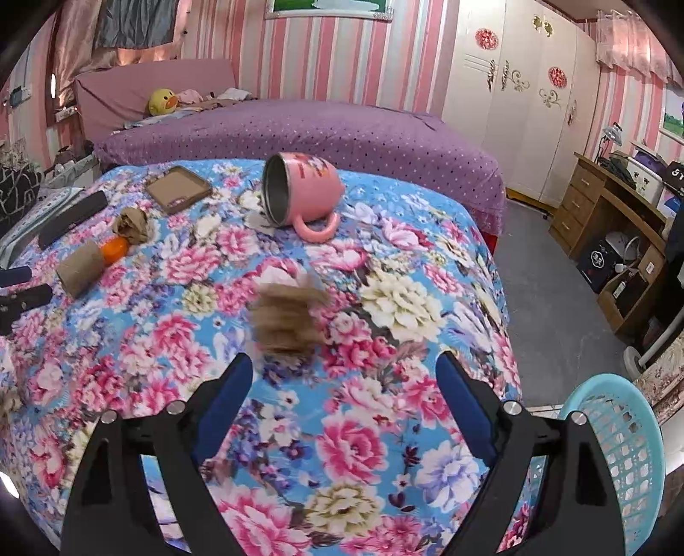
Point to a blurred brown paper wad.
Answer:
[286, 321]

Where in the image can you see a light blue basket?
(619,453)

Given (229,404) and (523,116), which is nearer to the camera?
(229,404)

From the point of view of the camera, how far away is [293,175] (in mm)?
225

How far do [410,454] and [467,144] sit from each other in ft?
3.956

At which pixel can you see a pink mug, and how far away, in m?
(301,197), 0.235 m

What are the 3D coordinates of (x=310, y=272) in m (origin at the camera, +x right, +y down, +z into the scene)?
(-0.027, -0.007, 0.219)

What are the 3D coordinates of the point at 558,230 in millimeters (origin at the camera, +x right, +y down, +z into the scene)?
(1722, -403, 1549)

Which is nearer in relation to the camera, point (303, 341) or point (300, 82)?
point (303, 341)

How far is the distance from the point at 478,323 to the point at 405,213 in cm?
16.3

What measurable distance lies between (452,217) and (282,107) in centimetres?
144.4

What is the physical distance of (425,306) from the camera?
194 mm

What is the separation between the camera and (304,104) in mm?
1467

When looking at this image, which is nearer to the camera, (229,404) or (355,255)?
(229,404)

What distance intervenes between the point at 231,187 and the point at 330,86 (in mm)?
2671

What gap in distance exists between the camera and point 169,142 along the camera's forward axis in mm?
851

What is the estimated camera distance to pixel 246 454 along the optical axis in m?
0.110

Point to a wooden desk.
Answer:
(616, 213)

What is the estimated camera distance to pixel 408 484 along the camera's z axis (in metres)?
0.103

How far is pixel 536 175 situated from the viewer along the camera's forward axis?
1849 millimetres

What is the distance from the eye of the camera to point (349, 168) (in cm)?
86.9
